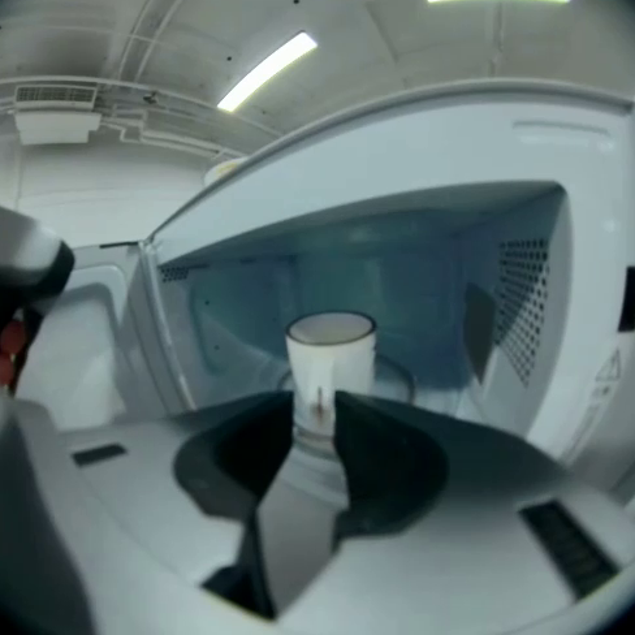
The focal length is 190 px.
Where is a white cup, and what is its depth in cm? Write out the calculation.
Location: (328, 345)
Edges: (292, 374), (374, 374)
Apparent size = 374 - 292 = 82 px
True size ≈ 6.5 cm
Distance from the camera = focal length * true size / apparent size = 190 * 6.5 / 82 = 15.1 cm
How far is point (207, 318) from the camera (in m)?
0.232
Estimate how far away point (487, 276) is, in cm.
12.4
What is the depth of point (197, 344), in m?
0.215
